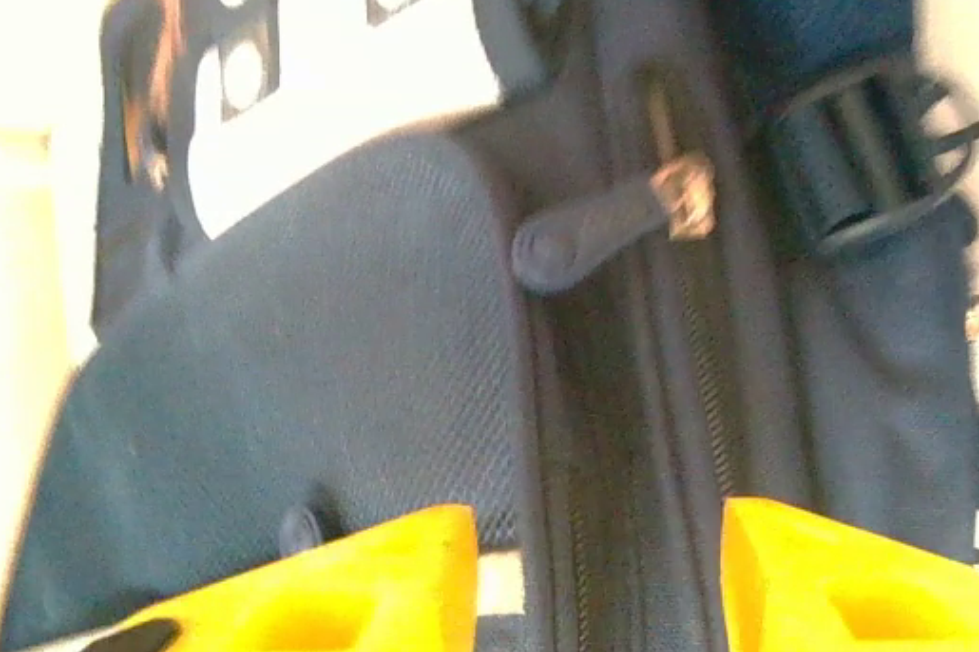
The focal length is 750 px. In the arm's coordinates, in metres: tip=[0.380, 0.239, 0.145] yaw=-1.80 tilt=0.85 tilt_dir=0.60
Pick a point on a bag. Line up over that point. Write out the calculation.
Bag: at (597, 308)
Going straight down, the gripper lands at: (884, 435)
Error right in the picture ≈ -0.026 m
Error up in the picture ≈ 0.029 m
Picture right, in the arm's axes = (cos(yaw), sin(yaw)) = (cos(-1.80), sin(-1.80)) = (-0.227, -0.974)
Picture up, in the arm's axes = (-sin(yaw), cos(yaw)) = (0.974, -0.227)
Move = error right × picture right + error up × picture up = -0.026 × (-0.227, -0.974) + 0.029 × (0.974, -0.227) = (0.034, 0.019) m
Target = tip + move = (0.380, 0.239) + (0.034, 0.019) = (0.414, 0.258) m
Distance to move = √(0.034² + 0.019²) = 0.039 m
Lined up already (within 0.02 m)? 0.039 ≥ 0.02, so no
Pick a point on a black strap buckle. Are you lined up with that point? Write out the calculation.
Black strap buckle: at (860, 170)
Going straight down, the gripper lands at: (884, 435)
Error right in the picture ≈ 0.004 m
Error up in the picture ≈ 0.056 m
Picture right, in the arm's axes = (cos(yaw), sin(yaw)) = (cos(-1.80), sin(-1.80)) = (-0.227, -0.974)
Picture up, in the arm's axes = (-sin(yaw), cos(yaw)) = (0.974, -0.227)
Move = error right × picture right + error up × picture up = 0.004 × (-0.227, -0.974) + 0.056 × (0.974, -0.227) = (0.054, -0.017) m
Target = tip + move = (0.380, 0.239) + (0.054, -0.017) = (0.434, 0.222) m
Distance to move = √(0.054² + (-0.017)²) = 0.057 m
Lined up (within 0.02 m)? 0.057 ≥ 0.02, so no
